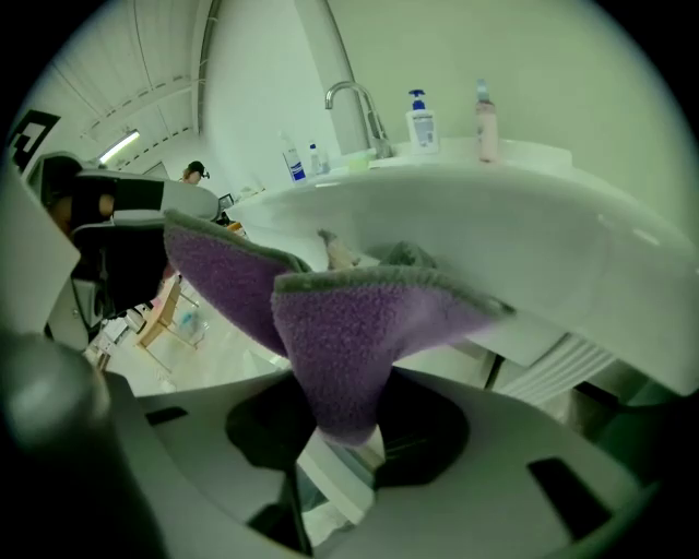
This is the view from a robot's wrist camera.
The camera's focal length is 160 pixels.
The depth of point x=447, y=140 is 324 mm.
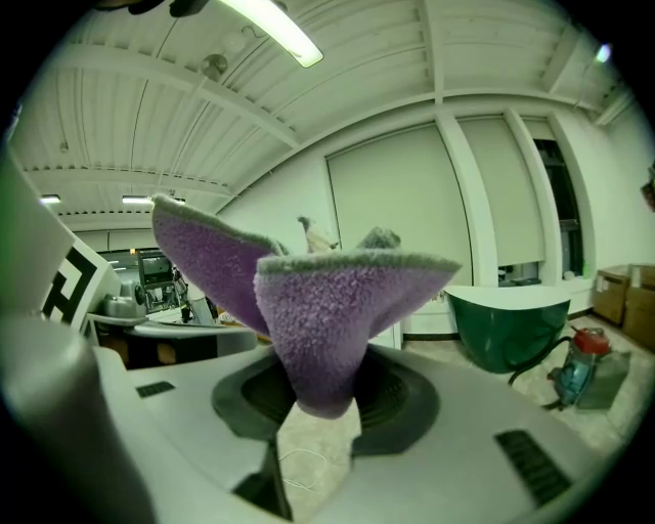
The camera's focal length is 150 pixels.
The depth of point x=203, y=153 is 1563 mm.
